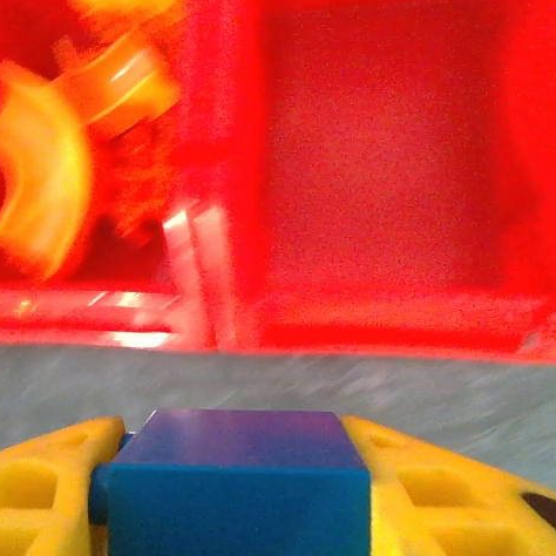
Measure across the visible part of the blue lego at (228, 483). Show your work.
Actual size ≈ 4.1 cm
Opposite edges: (93, 483), (370, 483)
Size in the image = 370 - 93 = 277 px
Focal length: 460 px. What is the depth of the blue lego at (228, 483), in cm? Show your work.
Distance = focal length · actual size / size in the image = 460 · 4.1 / 277 = 6.8 cm
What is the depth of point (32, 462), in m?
0.07
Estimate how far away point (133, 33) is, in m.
0.20
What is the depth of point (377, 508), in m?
0.07
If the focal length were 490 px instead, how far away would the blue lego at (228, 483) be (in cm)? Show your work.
Distance = focal length · actual size / size in the image = 490 · 4.1 / 277 = 7.3 cm
